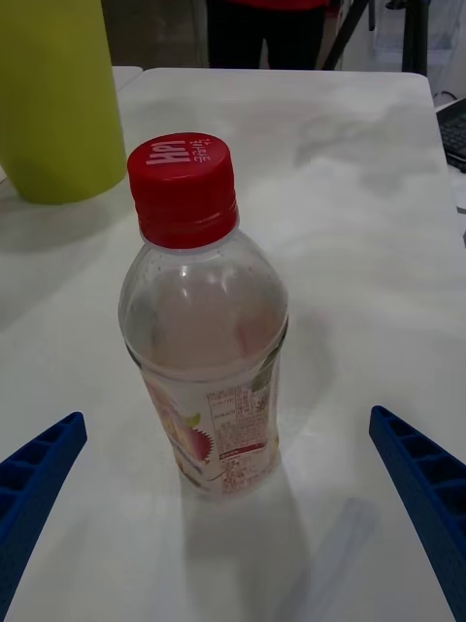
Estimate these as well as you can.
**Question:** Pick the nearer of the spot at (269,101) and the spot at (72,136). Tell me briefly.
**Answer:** The spot at (72,136), it seems.

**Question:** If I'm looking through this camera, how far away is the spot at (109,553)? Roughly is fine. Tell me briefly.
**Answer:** Depth: 23 cm.

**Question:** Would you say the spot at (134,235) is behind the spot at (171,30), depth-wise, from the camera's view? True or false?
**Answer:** False

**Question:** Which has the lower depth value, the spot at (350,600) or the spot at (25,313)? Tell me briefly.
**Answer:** The spot at (350,600).

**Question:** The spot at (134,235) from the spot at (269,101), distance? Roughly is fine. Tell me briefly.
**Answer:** approx 43 cm

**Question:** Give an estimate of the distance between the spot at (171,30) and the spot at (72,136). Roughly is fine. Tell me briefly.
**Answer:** Straight line: 314 cm.

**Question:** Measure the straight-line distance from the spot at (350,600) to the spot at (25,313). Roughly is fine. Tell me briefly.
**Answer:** Approximately 34 cm.

